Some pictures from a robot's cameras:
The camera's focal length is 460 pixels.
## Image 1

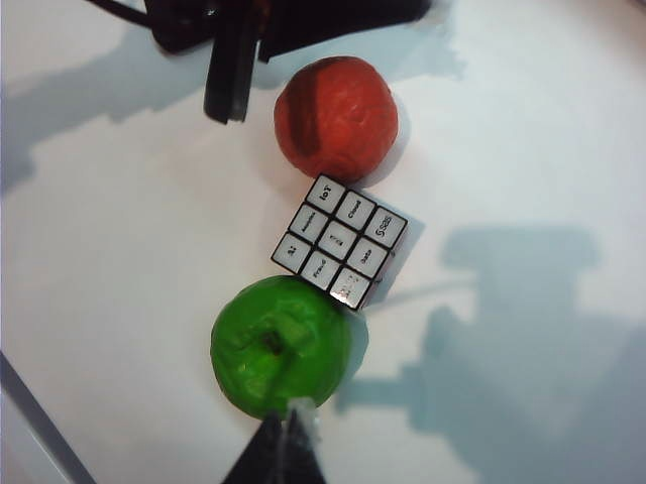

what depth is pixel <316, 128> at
24.8 cm

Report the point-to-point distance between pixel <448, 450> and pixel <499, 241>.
13.5 cm

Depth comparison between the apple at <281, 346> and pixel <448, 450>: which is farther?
pixel <448, 450>

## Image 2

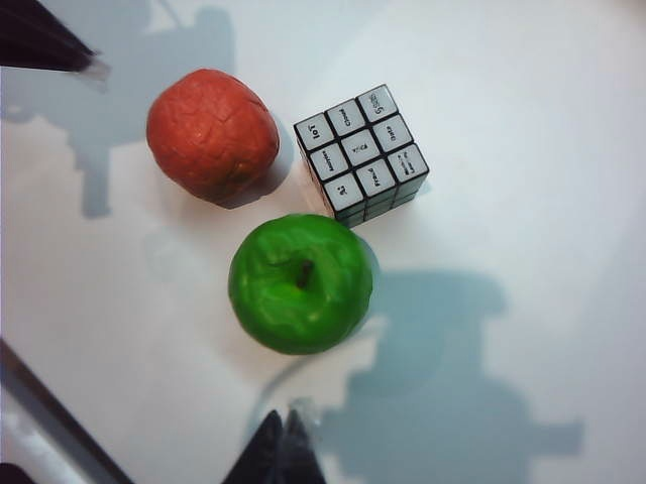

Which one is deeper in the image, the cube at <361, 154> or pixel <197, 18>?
pixel <197, 18>

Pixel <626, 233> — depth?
29.9 cm

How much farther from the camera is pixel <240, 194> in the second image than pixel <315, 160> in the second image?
5.7 cm

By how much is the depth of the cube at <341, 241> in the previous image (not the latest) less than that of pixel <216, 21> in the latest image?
7.4 cm

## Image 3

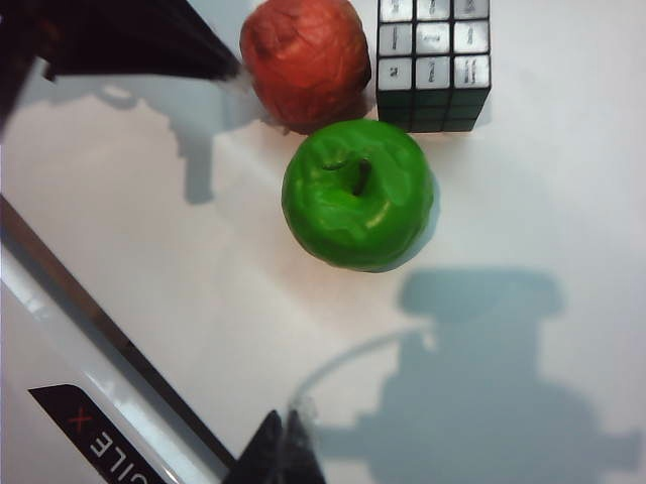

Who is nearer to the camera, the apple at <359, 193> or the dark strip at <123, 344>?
the apple

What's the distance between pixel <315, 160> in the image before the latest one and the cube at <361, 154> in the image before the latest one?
2.5 cm

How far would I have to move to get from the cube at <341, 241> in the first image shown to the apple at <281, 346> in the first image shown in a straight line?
6.5 cm

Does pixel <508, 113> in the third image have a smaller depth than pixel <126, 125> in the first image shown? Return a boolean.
true

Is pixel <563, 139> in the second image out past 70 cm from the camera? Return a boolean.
false

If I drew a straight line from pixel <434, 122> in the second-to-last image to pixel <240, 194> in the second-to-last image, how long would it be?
14.0 cm

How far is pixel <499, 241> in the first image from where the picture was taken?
29.4 cm

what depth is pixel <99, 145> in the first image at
34.5 cm

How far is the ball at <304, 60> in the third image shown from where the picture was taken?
22.9 cm

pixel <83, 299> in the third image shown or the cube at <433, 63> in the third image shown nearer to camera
the cube at <433, 63> in the third image shown

